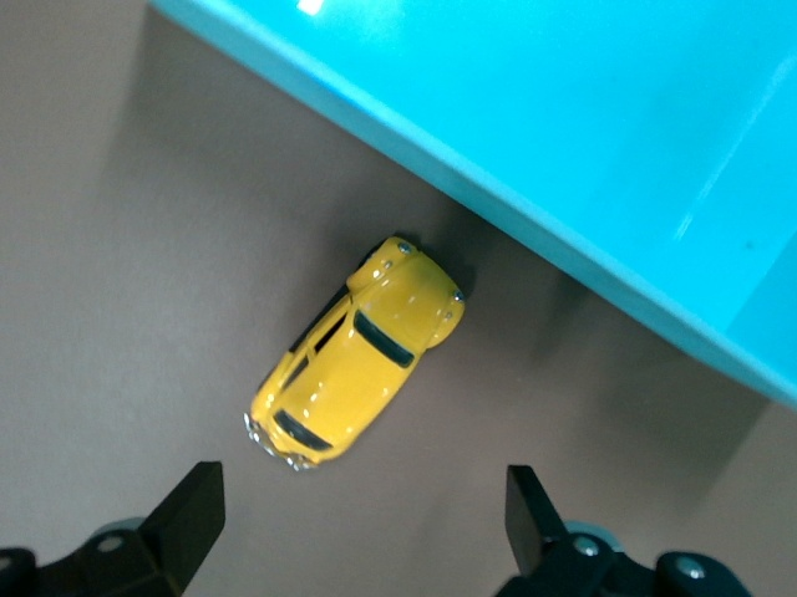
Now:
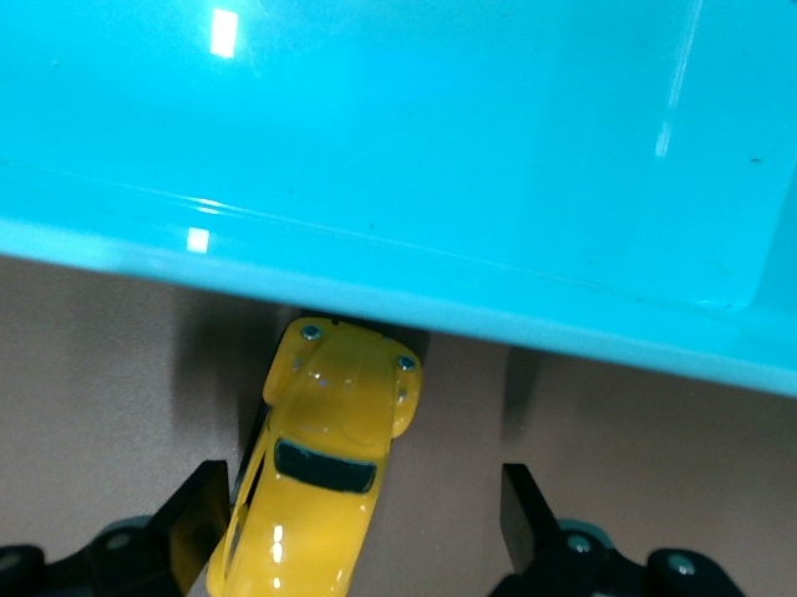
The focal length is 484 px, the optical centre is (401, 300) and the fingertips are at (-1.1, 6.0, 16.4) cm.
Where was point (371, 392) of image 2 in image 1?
[431, 303]
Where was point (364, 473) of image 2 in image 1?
[406, 356]
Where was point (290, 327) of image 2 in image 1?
[389, 239]
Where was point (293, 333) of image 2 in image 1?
[391, 244]
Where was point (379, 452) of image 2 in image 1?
[418, 347]
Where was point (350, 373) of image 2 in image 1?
[422, 285]
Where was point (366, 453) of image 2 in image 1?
[411, 344]
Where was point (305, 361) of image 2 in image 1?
[396, 264]
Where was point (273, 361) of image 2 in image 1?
[367, 259]
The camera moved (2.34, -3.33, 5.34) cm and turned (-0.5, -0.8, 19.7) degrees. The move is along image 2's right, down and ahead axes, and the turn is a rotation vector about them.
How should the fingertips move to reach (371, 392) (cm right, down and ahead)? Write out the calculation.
Match in image 1: (431, 303)
Lens distortion: small
Without the rotation = (431, 303) rotated by (0.5, 0.8, -19.7) degrees = (436, 287)
Parallax in y = 287 - 392 = -105 px
Pixels from centre = 287 - 300 = -13 px
Depth = (focal length · move down - pixels from centre · move ahead) / parallax = (484 · (-3.33) - (-13) · 5.34) / (-105) = (-1611.72 - (-69.42)) / (-105) = -1542.3 / (-105) = 14.7 cm
Right of the camera = (x - centre x) · depth / focal length = (371 - 401) · 14.7 / 484 = -0.9 cm
Down from the camera = (y - centre y) · depth / focal length = (392 - 300) · 14.7 / 484 = 2.8 cm
From the fingertips = (right, down, depth) - fingertips = (-0.9, 2.8, 14.7) - (-1.1, 6.0, 16.4) = (0.2, -3.2, -1.7) cm
Between the fingers? no
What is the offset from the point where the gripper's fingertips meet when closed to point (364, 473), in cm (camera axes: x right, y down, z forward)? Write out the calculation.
Match in image 1: (406, 356)
Lens distortion: small
Without the rotation = (406, 356) rotated by (0.5, 0.8, -19.7) degrees = (430, 346)
Parallax in y = 346 - 473 = -127 px
Pixels from centre = 346 - 300 = 46 px
Depth = (focal length · move down - pixels from centre · move ahead) / parallax = (484 · (-3.33) - 46 · 5.34) / (-127) = (-1611.72 - 245.64) / (-127) = -1857.36 / (-127) = 14.6 cm
Right of the camera = (x - centre x) · depth / focal length = (364 - 401) · 14.6 / 484 = -1.1 cm
Down from the camera = (y - centre y) · depth / focal length = (473 - 300) · 14.6 / 484 = 5.2 cm
From the fingertips = (right, down, depth) - fingertips = (-1.1, 5.2, 14.6) - (-1.1, 6.0, 16.4) = (0.0, -0.8, -1.8) cm
Between the fingers? yes
